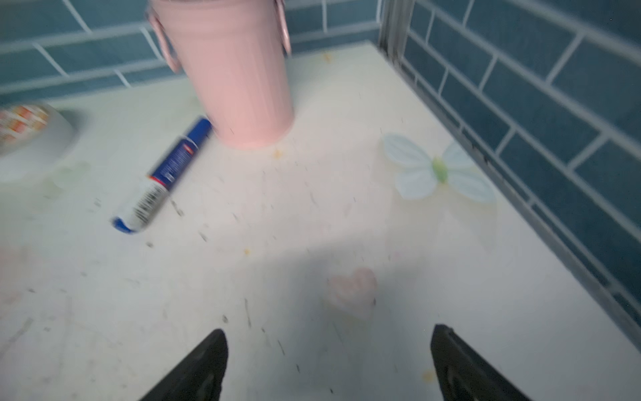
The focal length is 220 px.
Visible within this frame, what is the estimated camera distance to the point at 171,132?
10.17 inches

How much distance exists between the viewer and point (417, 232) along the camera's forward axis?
0.188 metres

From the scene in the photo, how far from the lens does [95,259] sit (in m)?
0.181

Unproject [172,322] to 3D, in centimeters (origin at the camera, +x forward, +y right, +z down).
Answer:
(15.5, -10.6, 7.2)

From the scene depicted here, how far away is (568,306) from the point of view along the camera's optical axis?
15.7 centimetres

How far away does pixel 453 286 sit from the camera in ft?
0.540

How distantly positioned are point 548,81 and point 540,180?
0.092 metres

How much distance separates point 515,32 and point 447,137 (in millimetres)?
114

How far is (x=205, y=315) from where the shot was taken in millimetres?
157

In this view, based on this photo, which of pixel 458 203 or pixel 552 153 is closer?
pixel 458 203

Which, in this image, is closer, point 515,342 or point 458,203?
point 515,342

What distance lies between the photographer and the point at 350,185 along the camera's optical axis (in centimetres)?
21.4

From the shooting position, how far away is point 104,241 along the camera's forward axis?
0.619ft

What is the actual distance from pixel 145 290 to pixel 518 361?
257mm

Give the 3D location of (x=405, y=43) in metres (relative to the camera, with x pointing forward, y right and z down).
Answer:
(0.385, 0.135, -0.265)

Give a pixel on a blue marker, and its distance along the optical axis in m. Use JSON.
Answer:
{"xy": [163, 177], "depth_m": 0.201}

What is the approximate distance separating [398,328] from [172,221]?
0.199 metres

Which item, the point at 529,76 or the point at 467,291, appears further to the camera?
the point at 529,76
